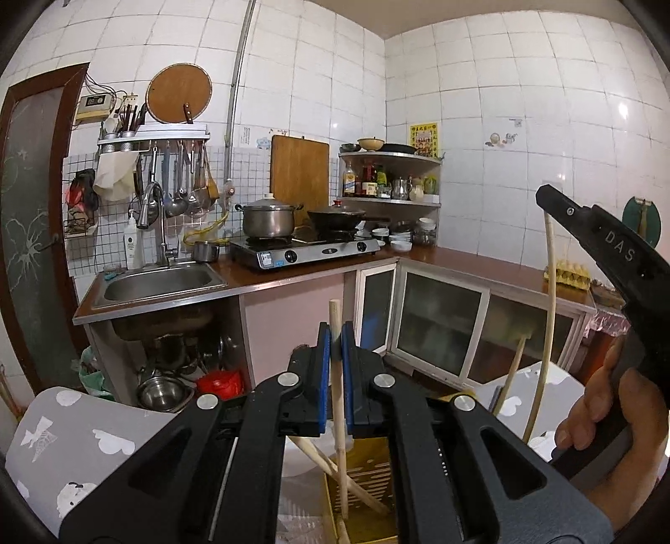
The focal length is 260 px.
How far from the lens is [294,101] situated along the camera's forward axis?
4.624 ft

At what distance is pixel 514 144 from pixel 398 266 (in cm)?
115.0

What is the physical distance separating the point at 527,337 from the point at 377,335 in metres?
0.865

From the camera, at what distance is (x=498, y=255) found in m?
1.488

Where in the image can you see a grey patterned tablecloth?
(76, 435)

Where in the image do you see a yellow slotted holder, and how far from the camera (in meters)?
(369,481), 0.160 meters

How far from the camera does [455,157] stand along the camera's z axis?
1.602 meters

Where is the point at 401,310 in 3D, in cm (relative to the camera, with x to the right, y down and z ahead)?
(38.8, 25.9, 147.2)

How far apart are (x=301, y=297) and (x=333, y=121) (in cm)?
128.1

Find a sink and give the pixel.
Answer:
(161, 283)

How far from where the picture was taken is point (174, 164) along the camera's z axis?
3.359 feet

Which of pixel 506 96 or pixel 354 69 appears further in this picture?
pixel 354 69

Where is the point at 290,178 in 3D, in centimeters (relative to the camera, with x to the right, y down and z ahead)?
(-27.1, -53.9, 150.8)

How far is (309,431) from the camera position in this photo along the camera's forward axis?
6.4cm

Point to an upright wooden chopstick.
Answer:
(340, 402)

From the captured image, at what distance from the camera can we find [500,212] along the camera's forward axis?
1431mm

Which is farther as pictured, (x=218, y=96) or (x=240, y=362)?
(x=218, y=96)

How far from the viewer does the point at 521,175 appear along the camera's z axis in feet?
4.135

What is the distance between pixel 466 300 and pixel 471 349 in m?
0.264

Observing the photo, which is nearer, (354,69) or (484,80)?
(484,80)

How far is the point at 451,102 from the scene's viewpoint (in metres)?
1.505
